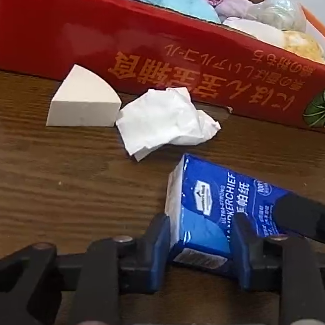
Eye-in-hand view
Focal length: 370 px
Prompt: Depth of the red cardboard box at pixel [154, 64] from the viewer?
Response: 24.5cm

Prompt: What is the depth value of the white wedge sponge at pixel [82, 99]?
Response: 20.3cm

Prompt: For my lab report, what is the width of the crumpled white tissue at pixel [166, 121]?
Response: 5.1cm

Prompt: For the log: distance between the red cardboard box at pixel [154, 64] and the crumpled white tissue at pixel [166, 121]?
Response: 4.8cm

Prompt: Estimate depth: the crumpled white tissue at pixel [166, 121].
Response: 21.9cm

